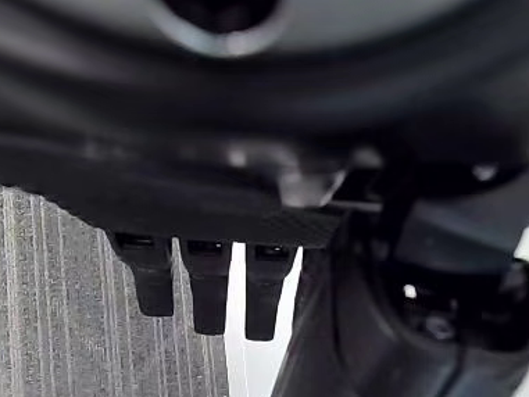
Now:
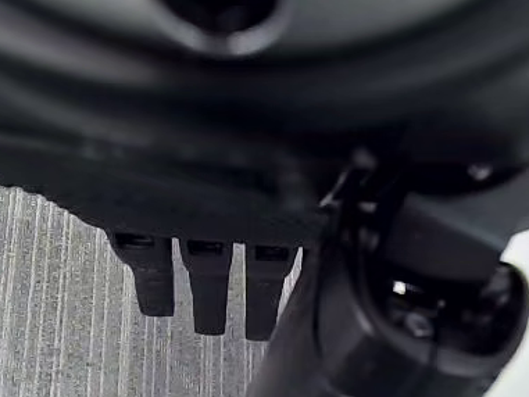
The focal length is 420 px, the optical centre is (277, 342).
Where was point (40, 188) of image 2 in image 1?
on the gripper
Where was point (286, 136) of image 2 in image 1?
on the gripper
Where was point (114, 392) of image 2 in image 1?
[6, 359]
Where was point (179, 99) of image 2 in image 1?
on the gripper
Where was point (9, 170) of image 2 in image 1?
on the gripper
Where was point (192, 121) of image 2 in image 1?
on the gripper
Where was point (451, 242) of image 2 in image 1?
on the gripper
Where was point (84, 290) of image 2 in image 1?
out of view
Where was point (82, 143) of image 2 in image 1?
on the gripper
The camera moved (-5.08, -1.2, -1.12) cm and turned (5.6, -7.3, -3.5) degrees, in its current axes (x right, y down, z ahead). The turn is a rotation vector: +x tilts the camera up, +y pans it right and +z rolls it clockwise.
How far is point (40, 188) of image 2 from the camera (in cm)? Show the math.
Same point in image 1: it moves with the camera, so can't triangulate
Depth ≈ 6.2 cm
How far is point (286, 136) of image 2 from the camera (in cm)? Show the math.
Same point in image 1: it moves with the camera, so can't triangulate
Depth ≈ 4.9 cm
